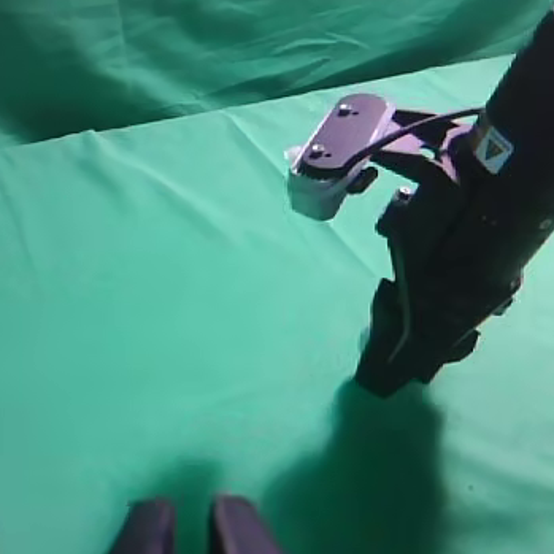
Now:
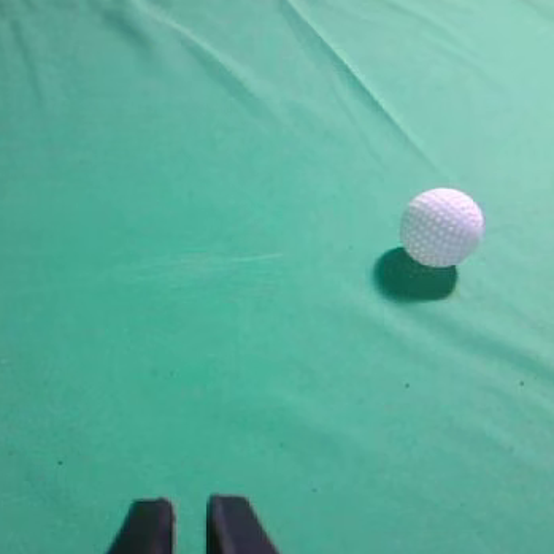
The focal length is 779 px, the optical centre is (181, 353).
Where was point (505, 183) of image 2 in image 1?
hidden
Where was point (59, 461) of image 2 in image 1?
out of view
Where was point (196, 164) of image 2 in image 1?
[170, 303]
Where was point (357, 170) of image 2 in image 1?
[314, 293]
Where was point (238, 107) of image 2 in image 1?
[204, 241]
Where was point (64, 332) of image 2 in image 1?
[69, 485]
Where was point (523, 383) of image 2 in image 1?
[472, 487]
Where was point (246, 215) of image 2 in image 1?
[219, 349]
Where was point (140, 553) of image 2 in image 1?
on the gripper
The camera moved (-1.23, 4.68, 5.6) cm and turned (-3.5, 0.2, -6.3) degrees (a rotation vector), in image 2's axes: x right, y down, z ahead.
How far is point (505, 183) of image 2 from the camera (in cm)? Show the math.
Same point in image 1: hidden, so can't triangulate
Estimated depth ≈ 47.1 cm
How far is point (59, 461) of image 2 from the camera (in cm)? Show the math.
Same point in image 1: out of view, so can't triangulate
Estimated depth ≈ 30.8 cm
